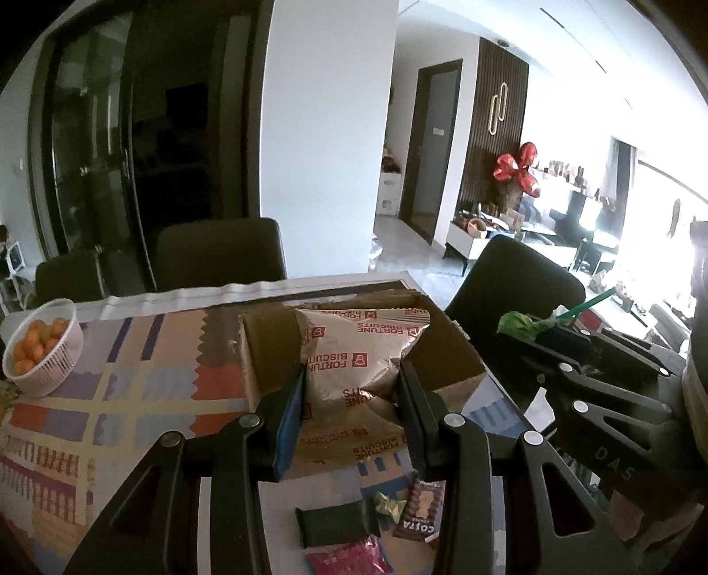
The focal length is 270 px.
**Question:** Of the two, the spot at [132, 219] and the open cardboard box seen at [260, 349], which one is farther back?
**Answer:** spot at [132, 219]

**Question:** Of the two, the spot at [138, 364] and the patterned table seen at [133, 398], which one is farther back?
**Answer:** spot at [138, 364]

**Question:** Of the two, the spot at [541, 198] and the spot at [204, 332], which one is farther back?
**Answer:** spot at [541, 198]

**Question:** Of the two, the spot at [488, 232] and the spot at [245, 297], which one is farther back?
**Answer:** spot at [488, 232]

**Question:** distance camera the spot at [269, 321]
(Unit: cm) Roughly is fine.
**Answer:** 30

